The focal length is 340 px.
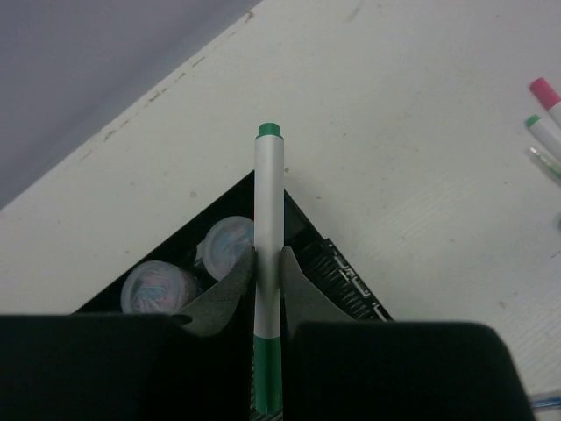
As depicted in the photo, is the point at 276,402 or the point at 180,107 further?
the point at 180,107

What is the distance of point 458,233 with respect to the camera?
12.12 inches

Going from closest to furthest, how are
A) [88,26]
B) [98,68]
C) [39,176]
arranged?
[88,26] → [98,68] → [39,176]

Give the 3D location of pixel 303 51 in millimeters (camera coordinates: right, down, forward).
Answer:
(21, -187, 394)

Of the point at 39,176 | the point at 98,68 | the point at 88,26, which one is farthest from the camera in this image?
the point at 39,176

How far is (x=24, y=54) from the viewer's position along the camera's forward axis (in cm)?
34.4

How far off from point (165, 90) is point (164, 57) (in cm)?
4.9

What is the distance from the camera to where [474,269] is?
0.975 ft

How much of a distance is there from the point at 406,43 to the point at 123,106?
1.151ft

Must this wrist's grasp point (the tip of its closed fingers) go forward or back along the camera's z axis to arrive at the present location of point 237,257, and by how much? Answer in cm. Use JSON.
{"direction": "forward", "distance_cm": 14.9}

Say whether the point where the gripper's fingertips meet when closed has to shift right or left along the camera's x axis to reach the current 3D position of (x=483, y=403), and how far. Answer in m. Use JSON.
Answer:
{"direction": "right", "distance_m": 0.025}

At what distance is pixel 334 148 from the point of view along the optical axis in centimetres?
35.5

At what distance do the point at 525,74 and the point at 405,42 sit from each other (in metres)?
0.12

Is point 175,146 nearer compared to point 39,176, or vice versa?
point 175,146

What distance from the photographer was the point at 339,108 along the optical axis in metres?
0.36

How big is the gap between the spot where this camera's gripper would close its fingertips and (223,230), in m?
0.16

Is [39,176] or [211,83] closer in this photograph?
[211,83]

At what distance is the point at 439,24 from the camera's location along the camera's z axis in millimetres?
364

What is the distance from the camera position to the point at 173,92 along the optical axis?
1.381 feet

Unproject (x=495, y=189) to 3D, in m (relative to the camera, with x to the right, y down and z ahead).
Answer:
(0.192, -0.021, 0.310)

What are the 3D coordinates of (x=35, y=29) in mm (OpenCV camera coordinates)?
(-246, -181, 333)

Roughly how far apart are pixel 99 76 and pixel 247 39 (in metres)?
0.18

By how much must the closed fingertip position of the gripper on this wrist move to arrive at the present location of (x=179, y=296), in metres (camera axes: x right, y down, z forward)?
(-0.086, 0.049, 0.151)

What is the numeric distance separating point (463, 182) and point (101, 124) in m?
0.43

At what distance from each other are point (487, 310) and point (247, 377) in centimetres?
25.9

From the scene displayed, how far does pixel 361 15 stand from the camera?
38.9 centimetres

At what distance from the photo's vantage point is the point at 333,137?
1.177ft
